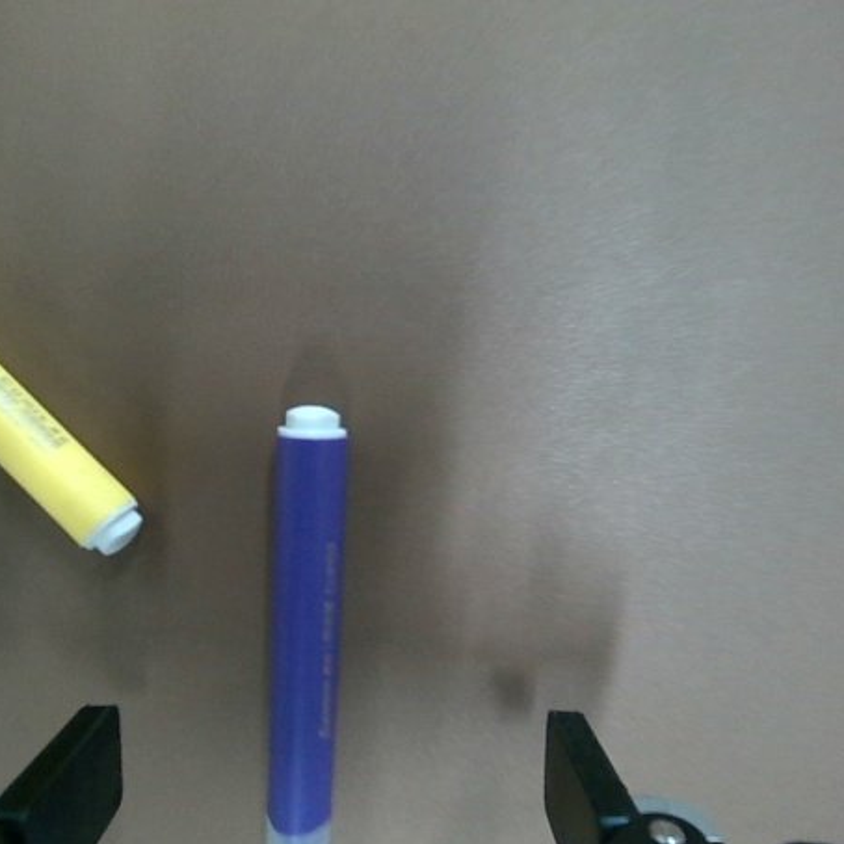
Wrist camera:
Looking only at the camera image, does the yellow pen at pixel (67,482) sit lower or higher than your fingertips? higher
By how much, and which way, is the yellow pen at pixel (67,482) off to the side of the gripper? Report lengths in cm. 5.9cm to the left
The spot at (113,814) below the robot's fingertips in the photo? yes
